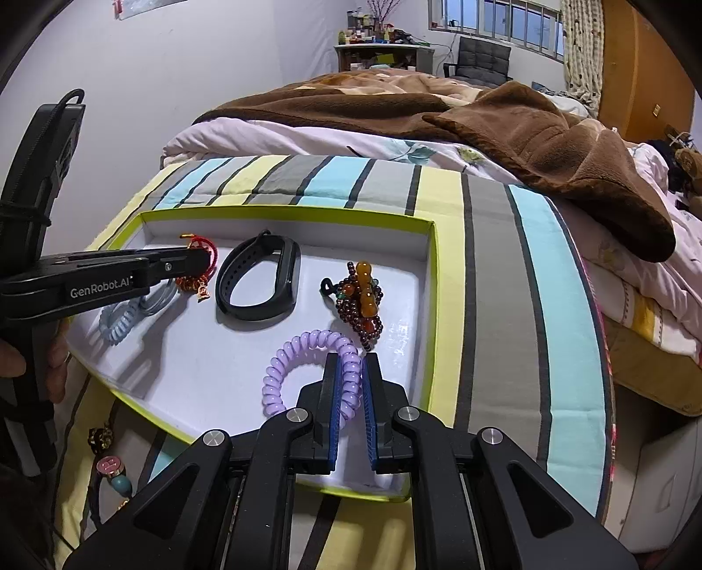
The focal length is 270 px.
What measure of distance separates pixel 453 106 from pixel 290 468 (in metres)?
0.73

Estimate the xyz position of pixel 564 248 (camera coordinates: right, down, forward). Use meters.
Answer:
(0.186, -0.040, 0.176)

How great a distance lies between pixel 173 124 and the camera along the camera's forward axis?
3.025 ft

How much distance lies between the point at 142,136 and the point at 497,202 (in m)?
1.40

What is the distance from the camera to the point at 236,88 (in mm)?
1117

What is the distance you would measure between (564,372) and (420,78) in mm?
1127

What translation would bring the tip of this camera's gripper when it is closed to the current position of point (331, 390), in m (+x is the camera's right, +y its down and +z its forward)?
(-0.007, -0.004, -0.043)

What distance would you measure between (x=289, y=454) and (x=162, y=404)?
0.12m

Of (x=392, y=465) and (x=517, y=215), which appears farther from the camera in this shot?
(x=517, y=215)

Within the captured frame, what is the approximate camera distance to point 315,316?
0.516 feet

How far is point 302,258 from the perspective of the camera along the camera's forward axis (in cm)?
18.6

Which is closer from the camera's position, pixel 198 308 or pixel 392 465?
pixel 392 465

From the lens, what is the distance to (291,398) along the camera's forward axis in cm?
12.7

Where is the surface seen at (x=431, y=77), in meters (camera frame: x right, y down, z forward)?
(0.323, -0.845, 0.761)

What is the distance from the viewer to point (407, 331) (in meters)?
0.15

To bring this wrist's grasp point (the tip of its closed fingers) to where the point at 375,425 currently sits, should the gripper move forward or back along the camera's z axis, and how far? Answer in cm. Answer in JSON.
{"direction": "back", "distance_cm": 5.9}

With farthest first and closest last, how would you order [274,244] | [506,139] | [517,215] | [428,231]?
[506,139], [517,215], [274,244], [428,231]

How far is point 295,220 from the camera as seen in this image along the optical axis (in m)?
0.18

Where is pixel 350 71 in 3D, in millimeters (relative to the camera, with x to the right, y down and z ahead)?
(9, -1032, 933)

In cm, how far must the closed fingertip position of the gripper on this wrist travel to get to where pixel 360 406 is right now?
2.0

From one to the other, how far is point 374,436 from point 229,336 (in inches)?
4.57

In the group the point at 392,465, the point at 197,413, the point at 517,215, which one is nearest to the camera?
the point at 392,465

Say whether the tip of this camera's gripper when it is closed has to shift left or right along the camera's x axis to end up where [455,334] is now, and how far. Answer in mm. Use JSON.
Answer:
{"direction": "right", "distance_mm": 60}

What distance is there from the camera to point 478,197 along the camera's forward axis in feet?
0.75

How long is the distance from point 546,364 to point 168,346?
238 mm

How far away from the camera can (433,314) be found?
0.12m

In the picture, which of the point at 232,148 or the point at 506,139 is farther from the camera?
the point at 232,148
